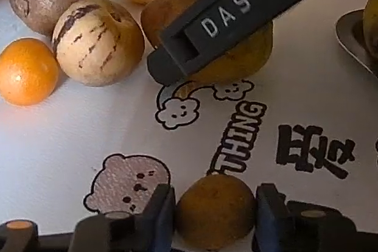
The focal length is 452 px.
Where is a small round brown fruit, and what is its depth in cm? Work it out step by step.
Pixel: (215, 207)
Edge pixels: (207, 251), (223, 174)
Size in pixels = sqrt((223 - 207)**2 + (251 - 174)**2) = 79 px
Real size ~ 2.6 cm
Depth = focal length * real size / size in pixels = 452 * 2.6 / 79 = 14.9 cm
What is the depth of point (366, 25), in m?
0.241
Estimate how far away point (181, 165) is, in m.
0.192
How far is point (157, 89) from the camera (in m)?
0.236
